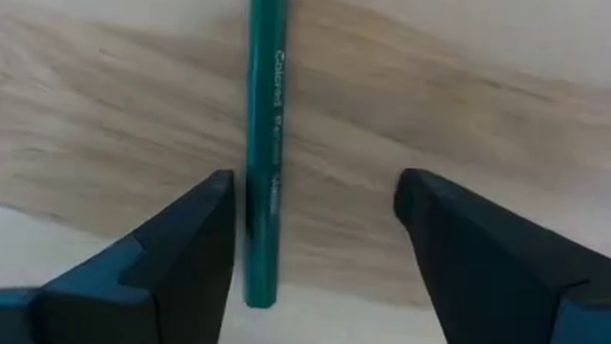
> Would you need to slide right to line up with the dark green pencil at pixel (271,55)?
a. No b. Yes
a.
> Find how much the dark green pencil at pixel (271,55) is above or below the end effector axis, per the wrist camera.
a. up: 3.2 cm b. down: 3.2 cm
a.
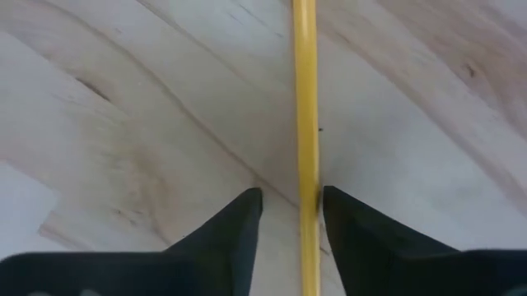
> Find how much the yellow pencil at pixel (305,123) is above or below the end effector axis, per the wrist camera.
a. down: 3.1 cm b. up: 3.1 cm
b.
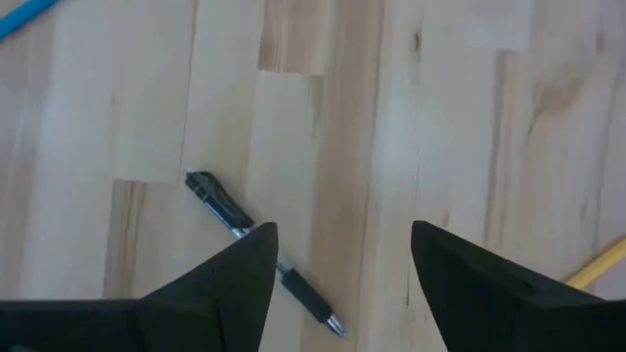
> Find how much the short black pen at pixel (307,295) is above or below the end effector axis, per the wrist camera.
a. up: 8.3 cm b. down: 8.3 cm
b.
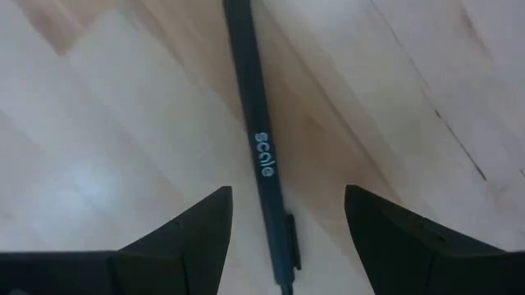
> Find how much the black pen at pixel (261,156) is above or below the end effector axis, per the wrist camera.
Up: 1.5 cm.
